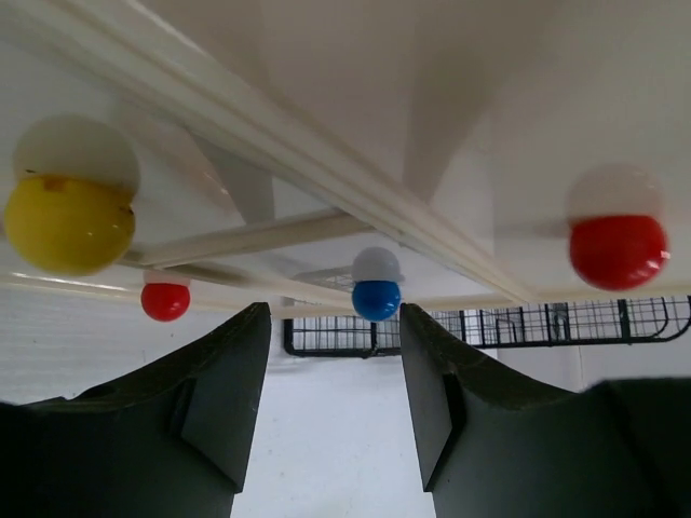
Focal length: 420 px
To bring the tool in line with the yellow knob at column 69, row 221, nudge it left.
To center on the blue knob at column 376, row 298, the arm must translate right.
